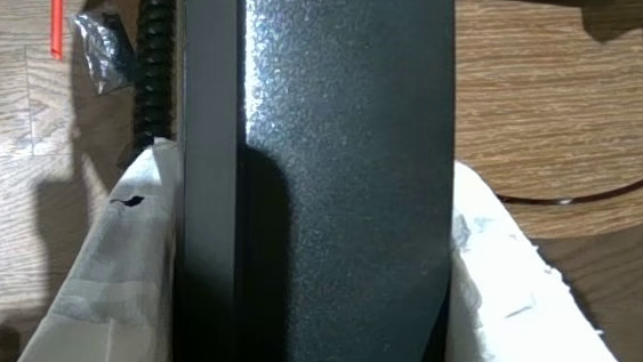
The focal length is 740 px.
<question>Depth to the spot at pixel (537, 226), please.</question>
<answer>Roughly 0.373 m.</answer>
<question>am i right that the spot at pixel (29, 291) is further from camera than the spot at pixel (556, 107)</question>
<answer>Yes.</answer>
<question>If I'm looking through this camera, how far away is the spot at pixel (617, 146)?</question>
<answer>Roughly 0.399 m.</answer>
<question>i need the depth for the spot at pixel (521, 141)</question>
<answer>Roughly 0.378 m.</answer>
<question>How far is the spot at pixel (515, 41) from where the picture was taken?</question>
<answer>Roughly 0.386 m.</answer>
